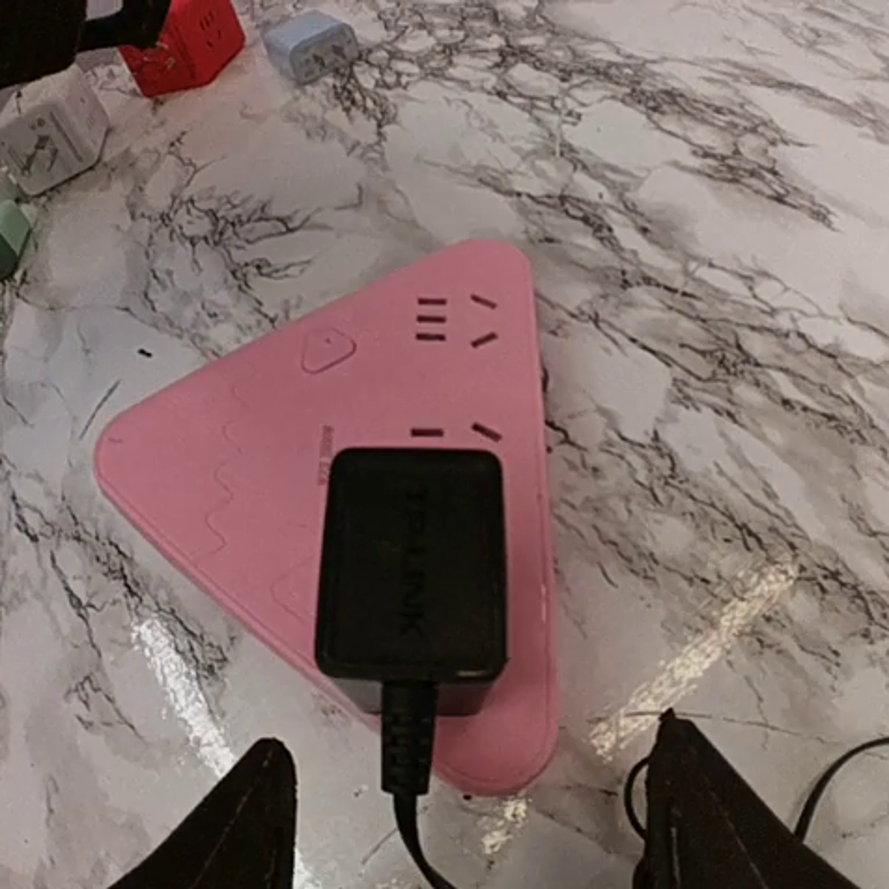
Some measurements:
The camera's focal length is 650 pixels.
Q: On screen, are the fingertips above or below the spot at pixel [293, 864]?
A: Above.
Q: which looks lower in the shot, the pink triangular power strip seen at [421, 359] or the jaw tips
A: The jaw tips.
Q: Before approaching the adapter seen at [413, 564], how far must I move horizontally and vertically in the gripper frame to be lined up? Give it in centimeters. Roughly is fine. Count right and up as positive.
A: -1, 3
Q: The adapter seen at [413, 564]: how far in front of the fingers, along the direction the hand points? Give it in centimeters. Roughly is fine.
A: 1
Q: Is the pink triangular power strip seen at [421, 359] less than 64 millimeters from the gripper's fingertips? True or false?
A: False.
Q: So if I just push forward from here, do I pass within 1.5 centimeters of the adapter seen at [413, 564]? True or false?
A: False.
